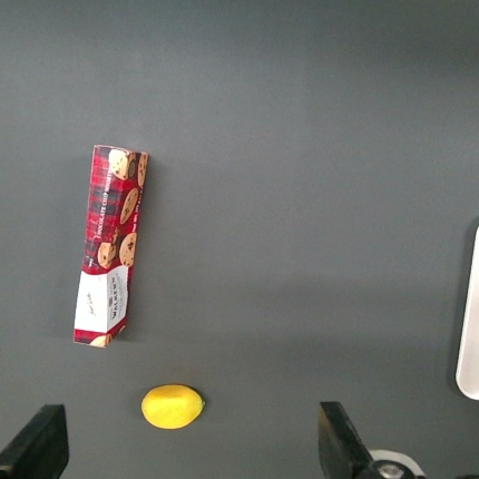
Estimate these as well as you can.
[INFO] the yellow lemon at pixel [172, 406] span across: 57 mm
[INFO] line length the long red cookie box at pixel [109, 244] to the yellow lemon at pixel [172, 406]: 227 mm
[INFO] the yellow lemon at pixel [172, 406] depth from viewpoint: 560 mm
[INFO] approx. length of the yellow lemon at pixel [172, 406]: 84 mm
